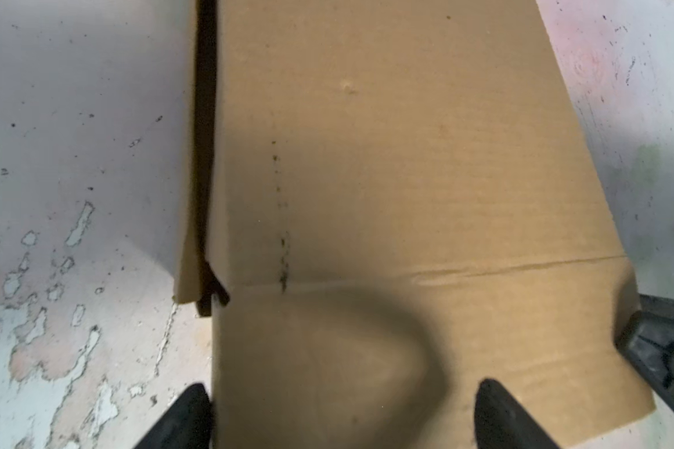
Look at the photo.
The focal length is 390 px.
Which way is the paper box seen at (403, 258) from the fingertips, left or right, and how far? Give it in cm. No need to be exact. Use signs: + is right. +2
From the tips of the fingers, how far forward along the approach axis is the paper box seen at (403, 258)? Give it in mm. 26
